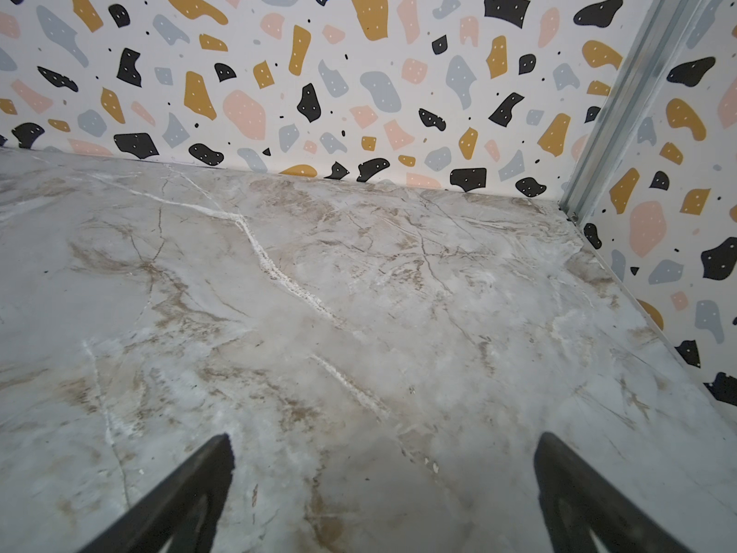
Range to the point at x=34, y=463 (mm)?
Around 173 mm.
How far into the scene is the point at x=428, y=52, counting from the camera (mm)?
Around 364 mm.
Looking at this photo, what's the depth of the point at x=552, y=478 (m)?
Around 0.08 m.
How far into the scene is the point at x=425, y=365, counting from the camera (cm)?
Around 23 cm.
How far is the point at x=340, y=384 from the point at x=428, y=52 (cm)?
Around 36 cm.
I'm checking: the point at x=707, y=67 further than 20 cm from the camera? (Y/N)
Y.
